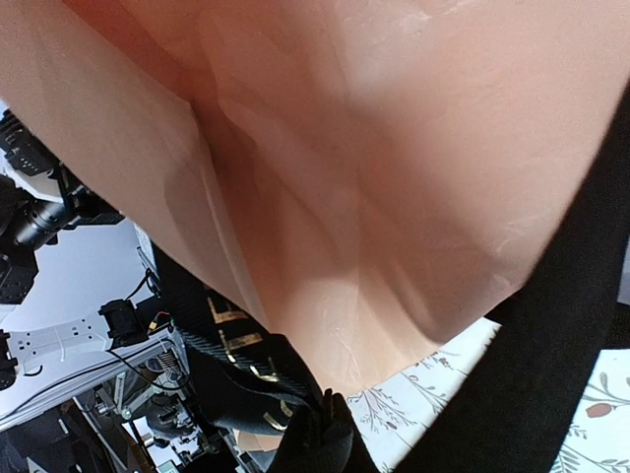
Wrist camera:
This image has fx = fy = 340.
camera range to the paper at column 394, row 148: 101 mm.
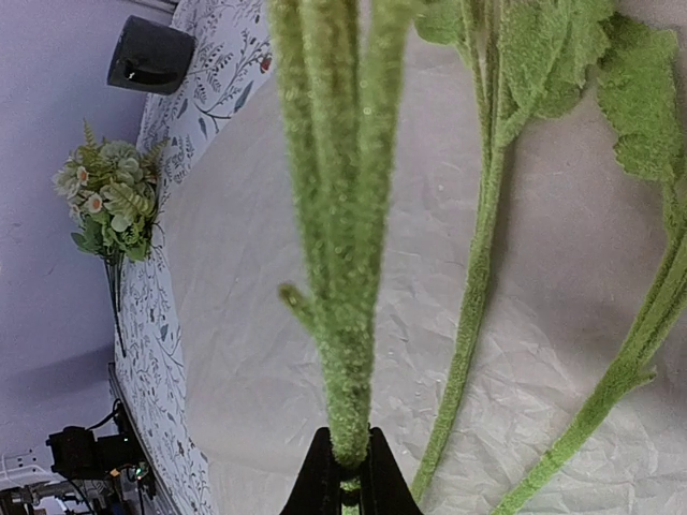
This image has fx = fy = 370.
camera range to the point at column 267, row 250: 224 mm.
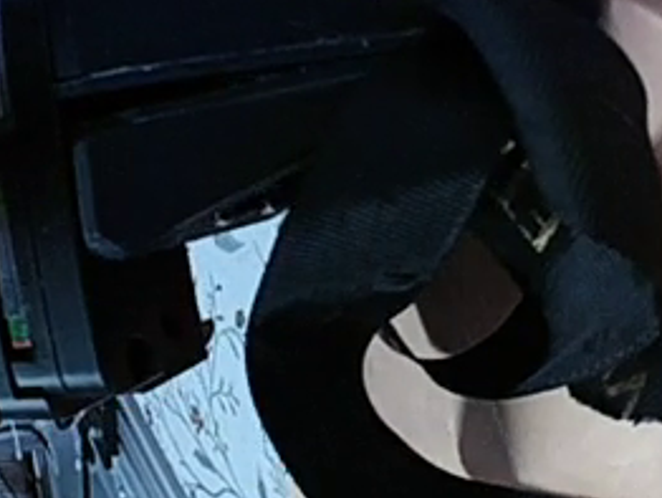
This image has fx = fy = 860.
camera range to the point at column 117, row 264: 140 mm.
